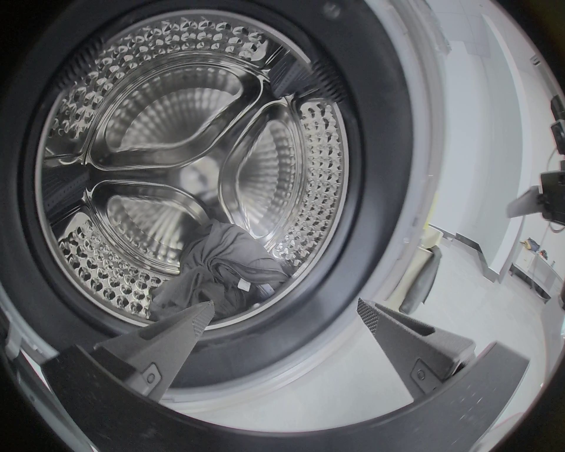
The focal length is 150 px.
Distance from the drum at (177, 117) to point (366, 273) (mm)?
388 mm
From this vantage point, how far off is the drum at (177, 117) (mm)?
216 mm
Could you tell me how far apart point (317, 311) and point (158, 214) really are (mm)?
344 mm
